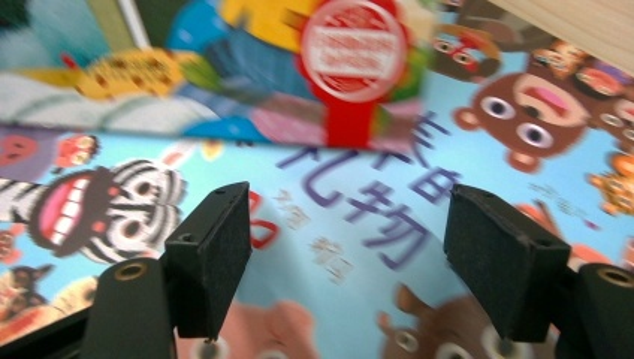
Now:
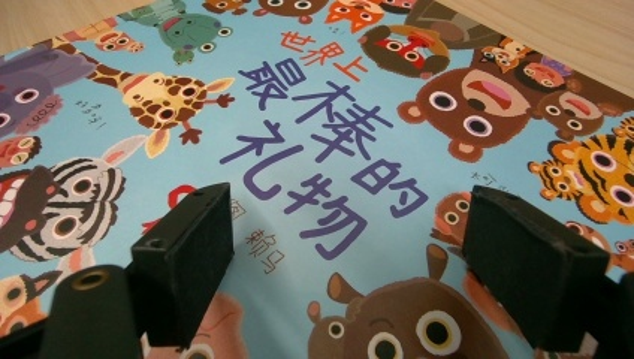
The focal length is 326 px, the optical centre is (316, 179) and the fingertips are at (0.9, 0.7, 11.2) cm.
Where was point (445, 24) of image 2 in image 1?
[495, 24]
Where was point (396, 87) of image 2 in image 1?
[449, 91]
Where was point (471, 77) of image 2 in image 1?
[525, 82]
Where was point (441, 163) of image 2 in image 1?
[500, 174]
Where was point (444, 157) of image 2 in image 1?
[502, 167]
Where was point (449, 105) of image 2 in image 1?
[504, 112]
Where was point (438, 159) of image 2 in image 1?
[496, 169]
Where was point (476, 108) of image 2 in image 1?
[532, 116]
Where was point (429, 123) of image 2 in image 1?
[485, 130]
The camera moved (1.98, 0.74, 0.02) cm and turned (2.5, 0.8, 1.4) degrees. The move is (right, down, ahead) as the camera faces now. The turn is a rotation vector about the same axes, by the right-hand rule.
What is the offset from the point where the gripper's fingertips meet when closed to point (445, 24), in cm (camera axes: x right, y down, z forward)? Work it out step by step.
Match in image 1: (495, 24)
Lens distortion: small
Without the rotation = (495, 24) rotated by (-2.5, -0.8, -1.4) degrees = (482, 38)
Parallax in x = 482 - 445 = 37 px
Pixels from centre = 482 - 316 = 166 px
Depth = (focal length * move right - pixels from centre * move ahead) / parallax = (326 * 1.98 - 166 * 0.02) / 37 = (645.48 - 3.32) / 37 = 642.16 / 37 = 17.4 cm
Right of the camera = (x - centre x) * depth / focal length = (445 - 316) * 17.4 / 326 = 6.9 cm
Down from the camera = (y - centre y) * depth / focal length = (24 - 179) * 17.4 / 326 = -8.3 cm
From the fingertips = (right, down, depth) - fingertips = (6.9, -8.3, 17.4) - (0.9, 0.7, 11.2) = (6.0, -9.0, 6.2) cm
Between the fingers? no
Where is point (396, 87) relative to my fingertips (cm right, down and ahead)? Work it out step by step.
Match in image 1: (449, 91)
Lens distortion: small
Without the rotation = (449, 91) rotated by (-2.5, -0.8, -1.4) degrees = (440, 103)
Parallax in x = 440 - 396 = 44 px
Pixels from centre = 440 - 316 = 124 px
Depth = (focal length * move right - pixels from centre * move ahead) / parallax = (326 * 1.98 - 124 * 0.02) / 44 = (645.48 - 2.48) / 44 = 643 / 44 = 14.6 cm
Right of the camera = (x - centre x) * depth / focal length = (396 - 316) * 14.6 / 326 = 3.6 cm
Down from the camera = (y - centre y) * depth / focal length = (87 - 179) * 14.6 / 326 = -4.1 cm
From the fingertips = (right, down, depth) - fingertips = (3.6, -4.1, 14.6) - (0.9, 0.7, 11.2) = (2.7, -4.8, 3.4) cm
Between the fingers? no
